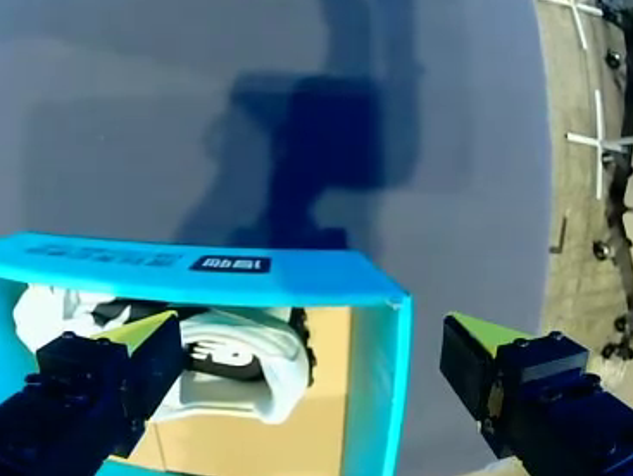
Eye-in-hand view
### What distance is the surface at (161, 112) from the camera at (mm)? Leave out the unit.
310

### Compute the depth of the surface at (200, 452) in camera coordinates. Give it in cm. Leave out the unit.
35.7

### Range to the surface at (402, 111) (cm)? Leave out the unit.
33.1

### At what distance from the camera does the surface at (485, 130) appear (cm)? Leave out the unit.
34.2

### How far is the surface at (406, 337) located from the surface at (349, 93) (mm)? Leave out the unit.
228

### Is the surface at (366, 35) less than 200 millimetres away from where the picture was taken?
no

